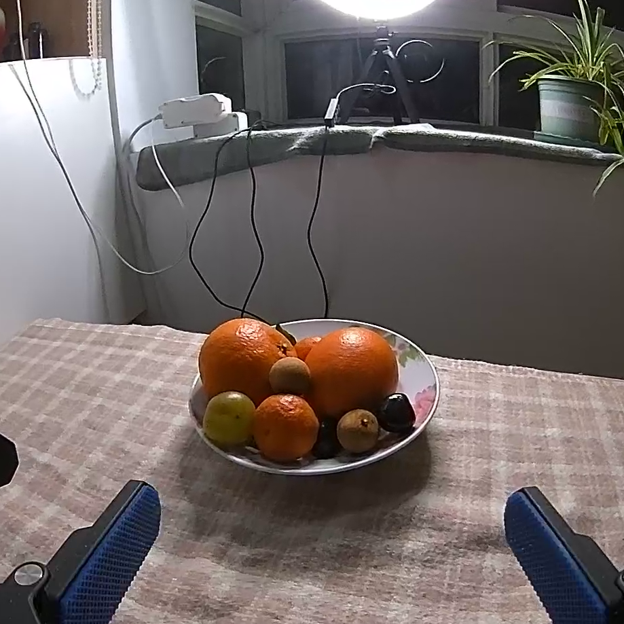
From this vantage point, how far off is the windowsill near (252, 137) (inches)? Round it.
22
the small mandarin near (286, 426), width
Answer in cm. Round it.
4
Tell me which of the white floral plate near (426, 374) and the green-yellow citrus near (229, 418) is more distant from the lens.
white floral plate
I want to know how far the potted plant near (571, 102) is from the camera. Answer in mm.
456
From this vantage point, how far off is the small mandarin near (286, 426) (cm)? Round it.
23
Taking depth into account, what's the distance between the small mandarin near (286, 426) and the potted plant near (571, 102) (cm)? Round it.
62
